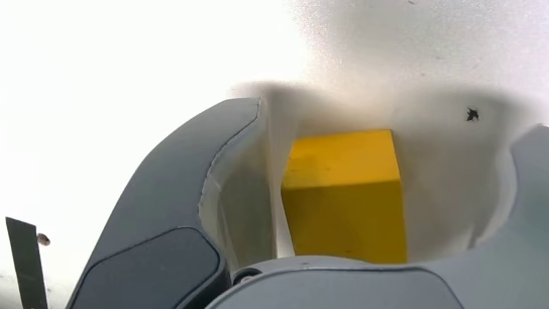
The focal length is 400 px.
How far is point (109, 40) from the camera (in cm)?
16.7
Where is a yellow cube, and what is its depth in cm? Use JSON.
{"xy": [347, 198], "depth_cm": 12.9}
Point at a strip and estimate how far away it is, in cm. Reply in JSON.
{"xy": [28, 283], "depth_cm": 25.7}
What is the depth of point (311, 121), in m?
0.165
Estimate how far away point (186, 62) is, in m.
0.164
